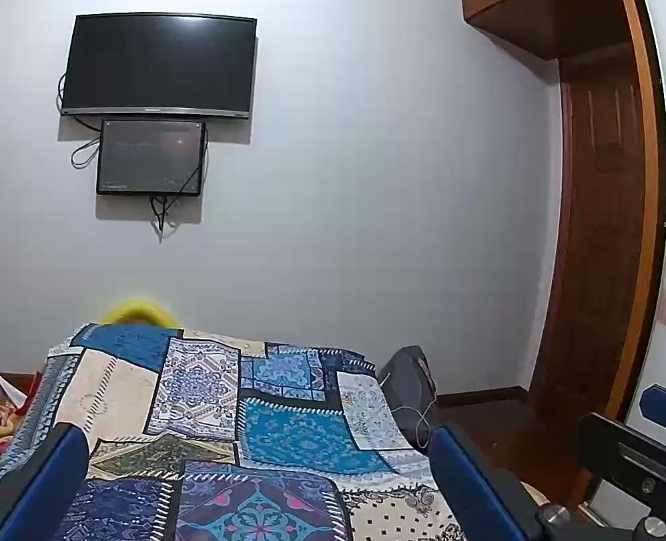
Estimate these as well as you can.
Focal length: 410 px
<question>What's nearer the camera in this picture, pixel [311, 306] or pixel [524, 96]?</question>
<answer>pixel [311, 306]</answer>
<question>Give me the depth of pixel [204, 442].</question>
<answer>2.0 ft</answer>
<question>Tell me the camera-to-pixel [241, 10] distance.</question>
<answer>4.8 ft</answer>
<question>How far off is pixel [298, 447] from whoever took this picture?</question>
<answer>2.3 ft</answer>
